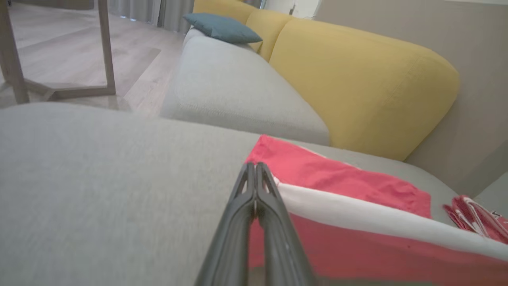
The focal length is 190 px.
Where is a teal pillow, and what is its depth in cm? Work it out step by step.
Location: (219, 27)
Edges: (184, 15), (261, 40)
Apparent size = √((261 - 184)² + (40 - 15)²) = 81 px
Real size ≈ 64.0 cm
Depth = focal length · real size / apparent size = 190 · 64.0 / 81 = 150.1 cm
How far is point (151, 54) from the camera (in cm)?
177.7
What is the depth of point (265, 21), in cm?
170.7
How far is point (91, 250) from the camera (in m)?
0.155
